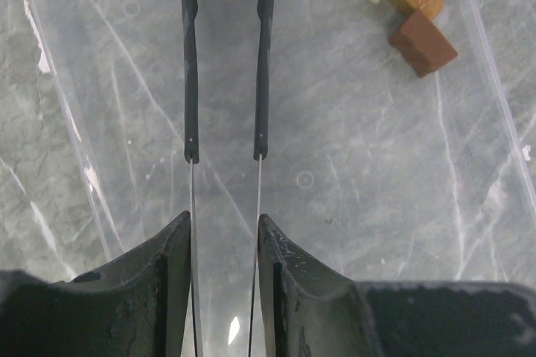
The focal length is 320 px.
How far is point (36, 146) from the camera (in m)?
0.195
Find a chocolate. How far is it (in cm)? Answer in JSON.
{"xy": [418, 40], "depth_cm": 18.2}
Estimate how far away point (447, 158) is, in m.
0.202
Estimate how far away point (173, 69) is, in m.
0.197
